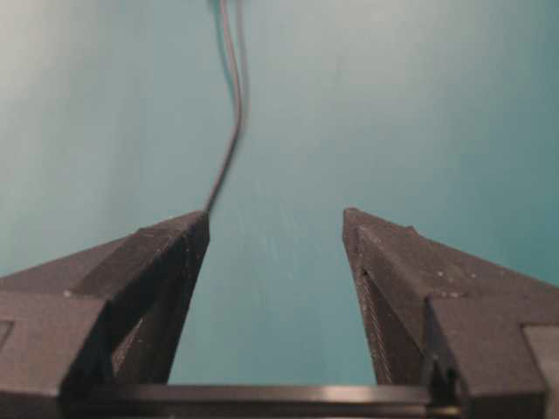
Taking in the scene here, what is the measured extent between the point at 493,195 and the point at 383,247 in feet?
0.752

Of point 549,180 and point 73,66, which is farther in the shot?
point 73,66

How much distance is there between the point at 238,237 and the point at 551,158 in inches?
7.49

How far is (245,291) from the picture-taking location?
288 millimetres

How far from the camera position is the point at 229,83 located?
1.231 feet

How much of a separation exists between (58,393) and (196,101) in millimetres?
303

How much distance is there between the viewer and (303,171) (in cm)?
33.1

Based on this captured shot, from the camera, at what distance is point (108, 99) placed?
36.7 centimetres

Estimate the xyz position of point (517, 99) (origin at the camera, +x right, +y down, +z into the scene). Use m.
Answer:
(0.154, -0.075, 0.361)

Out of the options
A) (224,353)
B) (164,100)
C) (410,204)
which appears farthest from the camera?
(164,100)

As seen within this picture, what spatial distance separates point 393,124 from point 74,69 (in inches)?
8.50

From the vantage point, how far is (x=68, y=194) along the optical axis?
325 millimetres

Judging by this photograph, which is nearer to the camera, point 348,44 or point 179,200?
point 179,200

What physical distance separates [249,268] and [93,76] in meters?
0.183

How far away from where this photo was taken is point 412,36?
0.400m

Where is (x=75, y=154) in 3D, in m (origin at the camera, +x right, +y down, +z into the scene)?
(-0.121, -0.038, 0.341)

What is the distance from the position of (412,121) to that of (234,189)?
120 mm

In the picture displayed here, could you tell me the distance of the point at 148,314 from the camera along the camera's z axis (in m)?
0.125

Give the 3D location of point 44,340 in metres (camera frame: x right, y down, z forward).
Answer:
(-0.032, 0.017, 0.079)

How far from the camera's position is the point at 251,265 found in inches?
11.68

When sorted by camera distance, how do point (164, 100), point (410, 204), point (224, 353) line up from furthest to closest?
point (164, 100)
point (410, 204)
point (224, 353)

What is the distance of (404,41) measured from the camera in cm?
39.7

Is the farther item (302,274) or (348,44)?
(348,44)
